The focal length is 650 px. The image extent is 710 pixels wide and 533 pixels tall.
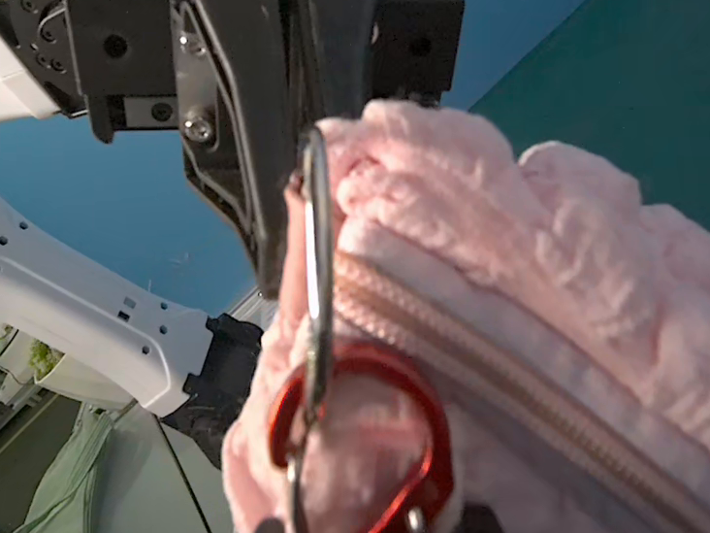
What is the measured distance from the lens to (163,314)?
1.599 feet

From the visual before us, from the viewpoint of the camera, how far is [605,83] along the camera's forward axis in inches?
22.78

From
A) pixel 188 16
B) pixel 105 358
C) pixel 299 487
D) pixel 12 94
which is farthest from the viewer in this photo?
pixel 105 358

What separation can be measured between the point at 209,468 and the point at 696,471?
67.9 centimetres

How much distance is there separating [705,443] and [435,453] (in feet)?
0.144

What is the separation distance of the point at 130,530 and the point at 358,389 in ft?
2.570

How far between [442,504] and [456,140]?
0.048 metres

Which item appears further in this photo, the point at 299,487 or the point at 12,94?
the point at 12,94

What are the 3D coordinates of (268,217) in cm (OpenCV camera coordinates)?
(-1.7, -0.9, 12.5)

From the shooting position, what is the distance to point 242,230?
145 millimetres

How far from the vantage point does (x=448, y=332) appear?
98 mm

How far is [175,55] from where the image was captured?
153mm

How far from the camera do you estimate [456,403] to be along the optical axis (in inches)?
3.93

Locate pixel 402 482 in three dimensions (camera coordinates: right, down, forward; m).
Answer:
(0.007, 0.028, 0.096)

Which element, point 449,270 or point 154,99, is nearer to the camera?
point 449,270

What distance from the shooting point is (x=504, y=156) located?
10.1 centimetres

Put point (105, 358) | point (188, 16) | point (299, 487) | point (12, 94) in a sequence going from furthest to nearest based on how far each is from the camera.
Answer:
1. point (105, 358)
2. point (12, 94)
3. point (188, 16)
4. point (299, 487)

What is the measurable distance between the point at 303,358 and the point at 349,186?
24 mm

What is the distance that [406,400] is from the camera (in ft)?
0.316

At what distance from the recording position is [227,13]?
130mm

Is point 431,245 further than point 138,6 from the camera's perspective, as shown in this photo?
No

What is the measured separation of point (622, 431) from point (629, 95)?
51.2cm

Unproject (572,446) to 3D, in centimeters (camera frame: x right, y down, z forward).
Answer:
(3.3, 2.5, 10.2)
